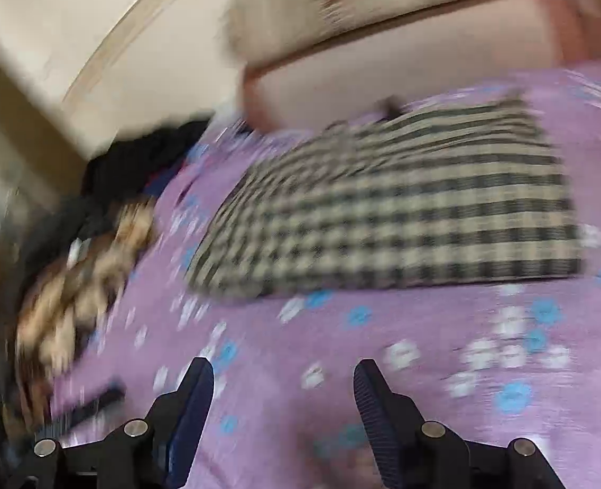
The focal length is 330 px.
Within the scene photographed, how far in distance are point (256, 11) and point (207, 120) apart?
430mm

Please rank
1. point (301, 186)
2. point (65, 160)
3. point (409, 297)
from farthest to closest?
point (65, 160) → point (301, 186) → point (409, 297)

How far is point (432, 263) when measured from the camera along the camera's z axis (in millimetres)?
264

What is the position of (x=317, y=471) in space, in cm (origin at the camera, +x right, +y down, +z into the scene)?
(1.4, 15.8, 18.8)

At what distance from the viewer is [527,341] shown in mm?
183

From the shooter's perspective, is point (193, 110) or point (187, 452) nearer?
point (187, 452)

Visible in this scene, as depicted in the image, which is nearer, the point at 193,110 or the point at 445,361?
the point at 445,361

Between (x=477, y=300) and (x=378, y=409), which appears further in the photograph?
(x=477, y=300)

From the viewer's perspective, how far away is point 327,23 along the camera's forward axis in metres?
0.508

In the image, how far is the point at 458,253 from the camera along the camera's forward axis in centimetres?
25.9

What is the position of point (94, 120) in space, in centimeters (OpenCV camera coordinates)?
(-87.4, -56.6, 113.4)

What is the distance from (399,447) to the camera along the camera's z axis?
6.5 centimetres

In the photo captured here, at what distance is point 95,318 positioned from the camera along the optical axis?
0.531m

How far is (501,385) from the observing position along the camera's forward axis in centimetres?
17.3

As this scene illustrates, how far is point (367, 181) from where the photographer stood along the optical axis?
13.12 inches

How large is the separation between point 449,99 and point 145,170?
2.571 ft

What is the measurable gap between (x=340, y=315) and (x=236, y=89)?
886 millimetres

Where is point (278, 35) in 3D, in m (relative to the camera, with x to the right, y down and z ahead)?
(-0.038, -0.419, 0.554)

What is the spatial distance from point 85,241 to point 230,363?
1.558 feet

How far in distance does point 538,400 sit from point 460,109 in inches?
14.44

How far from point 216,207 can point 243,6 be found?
18.54 inches

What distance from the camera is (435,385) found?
0.656 feet

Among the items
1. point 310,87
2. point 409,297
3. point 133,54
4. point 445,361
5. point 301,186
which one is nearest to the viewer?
point 445,361
